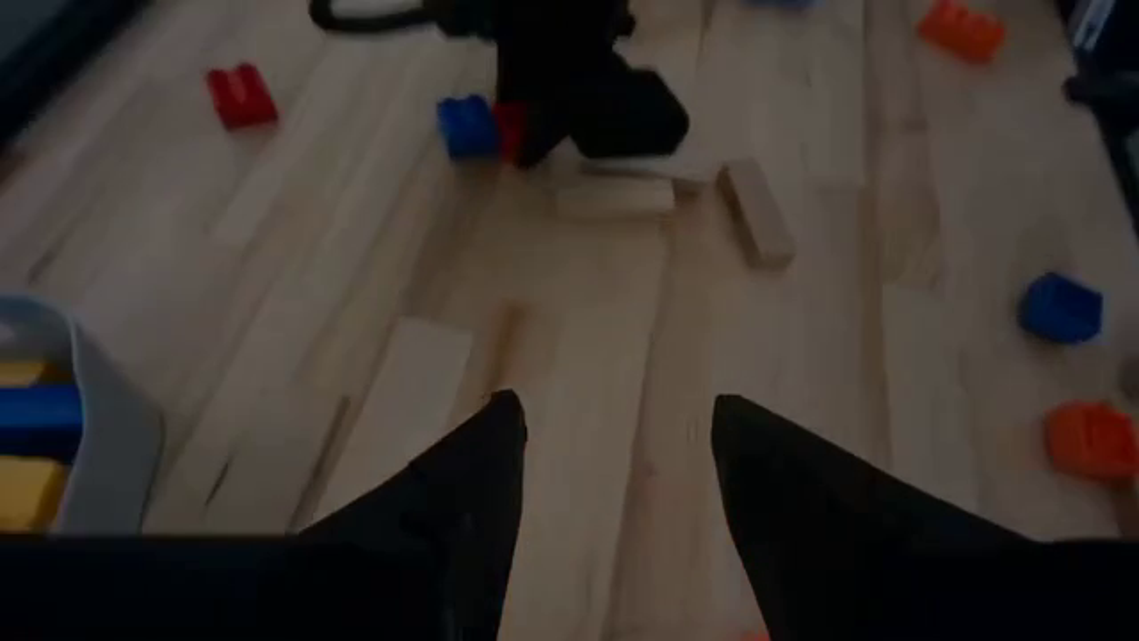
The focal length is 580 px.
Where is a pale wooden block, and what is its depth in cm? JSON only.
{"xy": [760, 228], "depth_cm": 35.3}
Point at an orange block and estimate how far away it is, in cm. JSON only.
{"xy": [1093, 451], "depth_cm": 30.0}
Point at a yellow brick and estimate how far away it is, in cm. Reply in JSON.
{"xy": [32, 478], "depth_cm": 19.8}
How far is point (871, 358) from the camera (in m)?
0.335
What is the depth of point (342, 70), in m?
0.393
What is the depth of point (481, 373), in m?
0.300
